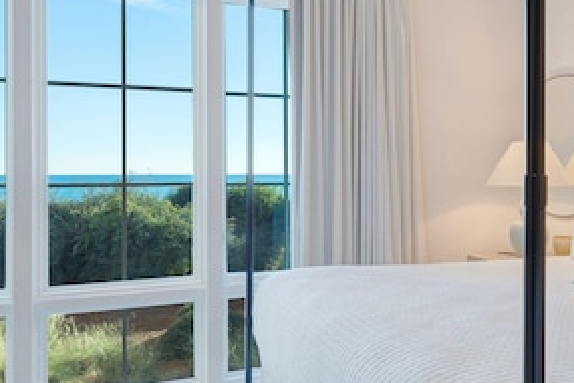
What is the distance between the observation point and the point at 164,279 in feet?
10.9

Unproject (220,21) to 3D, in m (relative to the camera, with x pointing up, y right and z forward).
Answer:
(0.89, -0.32, 3.28)

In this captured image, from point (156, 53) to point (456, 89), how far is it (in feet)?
5.61

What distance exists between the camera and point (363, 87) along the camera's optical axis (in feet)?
10.8

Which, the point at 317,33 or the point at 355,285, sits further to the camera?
the point at 317,33

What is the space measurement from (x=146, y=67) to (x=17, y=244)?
1047mm

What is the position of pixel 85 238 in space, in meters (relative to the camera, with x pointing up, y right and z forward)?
(-0.23, -0.96, 3.24)

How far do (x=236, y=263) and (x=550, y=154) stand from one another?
1854mm

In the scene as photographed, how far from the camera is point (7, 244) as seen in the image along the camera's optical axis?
3.10 meters

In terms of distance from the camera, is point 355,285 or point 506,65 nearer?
point 355,285

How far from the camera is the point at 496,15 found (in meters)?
3.64

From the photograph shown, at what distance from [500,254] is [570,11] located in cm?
146

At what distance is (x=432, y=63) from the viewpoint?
3532mm

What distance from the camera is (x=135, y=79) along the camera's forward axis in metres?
3.31

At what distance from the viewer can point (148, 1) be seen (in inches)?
130

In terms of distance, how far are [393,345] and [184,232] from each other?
84.8 inches

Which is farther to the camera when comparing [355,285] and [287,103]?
[287,103]

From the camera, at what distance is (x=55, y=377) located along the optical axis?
322 centimetres

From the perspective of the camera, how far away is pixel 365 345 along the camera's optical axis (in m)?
1.40

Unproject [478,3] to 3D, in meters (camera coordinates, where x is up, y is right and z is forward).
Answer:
(1.16, 1.18, 3.61)

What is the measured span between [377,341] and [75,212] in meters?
2.21
